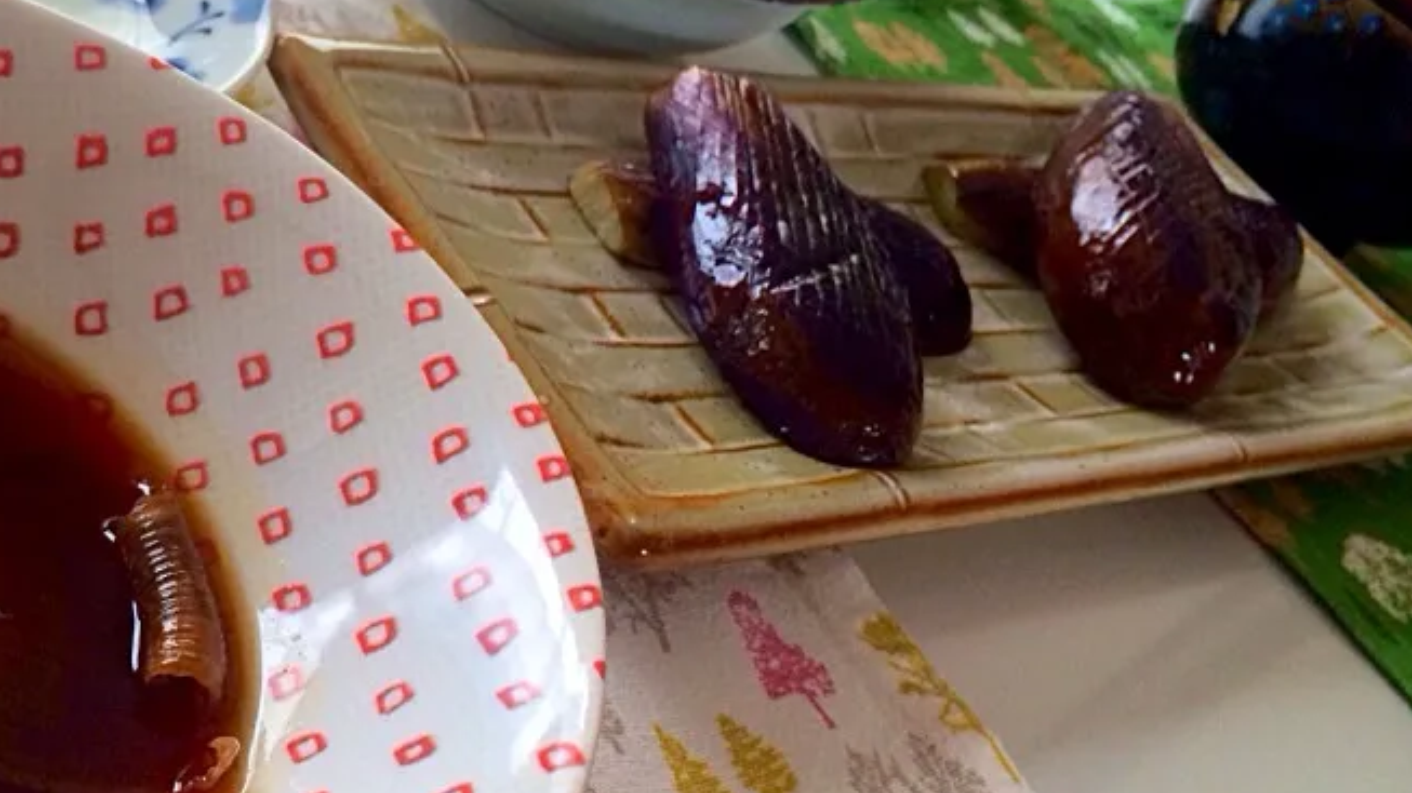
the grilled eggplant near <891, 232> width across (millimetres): 39
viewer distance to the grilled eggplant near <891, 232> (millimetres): 421
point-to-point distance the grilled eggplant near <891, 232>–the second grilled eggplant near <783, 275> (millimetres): 47
